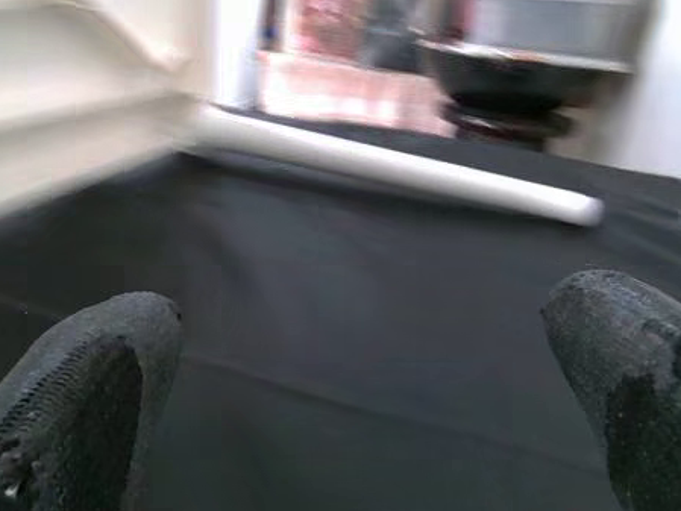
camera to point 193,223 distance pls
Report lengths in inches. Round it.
Roughly 20 inches.
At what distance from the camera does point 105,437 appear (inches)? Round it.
That's 3 inches.
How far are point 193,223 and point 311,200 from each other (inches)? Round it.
Roughly 5 inches in a straight line.
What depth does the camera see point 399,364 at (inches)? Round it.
Around 14 inches.
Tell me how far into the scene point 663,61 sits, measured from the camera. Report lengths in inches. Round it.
It's roughly 36 inches from the lens.
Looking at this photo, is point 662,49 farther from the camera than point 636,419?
yes
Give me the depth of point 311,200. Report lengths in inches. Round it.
I'd say 23 inches.
